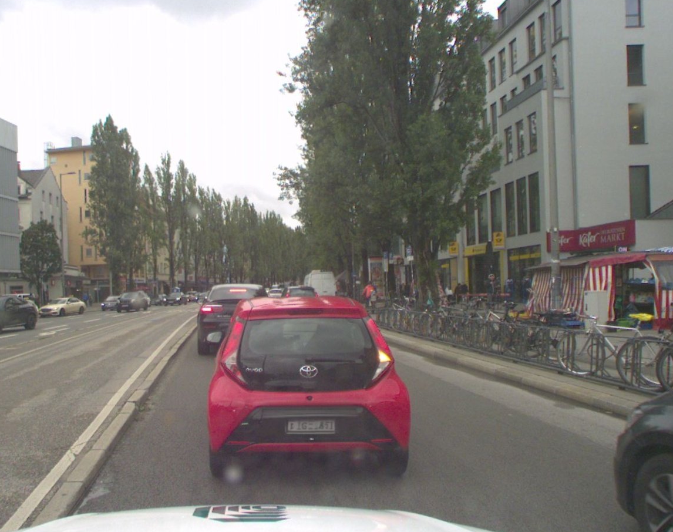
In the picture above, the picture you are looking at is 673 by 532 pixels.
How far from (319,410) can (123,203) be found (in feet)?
243

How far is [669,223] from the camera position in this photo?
31.8 metres

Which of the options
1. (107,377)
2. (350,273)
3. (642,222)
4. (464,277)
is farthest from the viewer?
(350,273)

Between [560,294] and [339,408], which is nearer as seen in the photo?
[339,408]

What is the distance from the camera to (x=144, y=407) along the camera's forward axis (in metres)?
7.01

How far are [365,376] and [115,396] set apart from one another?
4.34m

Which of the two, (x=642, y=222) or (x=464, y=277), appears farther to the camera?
(x=464, y=277)

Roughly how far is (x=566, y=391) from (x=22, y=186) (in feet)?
255

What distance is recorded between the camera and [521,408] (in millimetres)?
7539

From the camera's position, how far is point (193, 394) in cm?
799

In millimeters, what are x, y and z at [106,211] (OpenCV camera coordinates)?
(-30403, -7107, 70767)

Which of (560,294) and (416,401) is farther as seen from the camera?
(560,294)

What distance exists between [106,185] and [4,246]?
58.0 ft

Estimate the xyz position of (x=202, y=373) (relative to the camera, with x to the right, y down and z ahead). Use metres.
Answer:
(-2.42, 1.89, 9.82)

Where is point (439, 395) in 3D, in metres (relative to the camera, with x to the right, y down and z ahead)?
(1.35, 1.79, 8.27)

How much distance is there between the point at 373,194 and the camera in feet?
97.2

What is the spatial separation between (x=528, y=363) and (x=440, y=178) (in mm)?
18868

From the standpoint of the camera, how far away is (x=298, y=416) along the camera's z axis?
4346 millimetres

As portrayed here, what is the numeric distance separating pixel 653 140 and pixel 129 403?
37328 millimetres

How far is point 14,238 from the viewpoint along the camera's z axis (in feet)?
188

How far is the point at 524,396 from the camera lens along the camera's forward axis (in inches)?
325

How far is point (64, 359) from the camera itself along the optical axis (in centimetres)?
1104

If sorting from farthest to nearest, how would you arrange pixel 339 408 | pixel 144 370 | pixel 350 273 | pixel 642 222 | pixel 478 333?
pixel 350 273 > pixel 642 222 > pixel 478 333 > pixel 144 370 > pixel 339 408
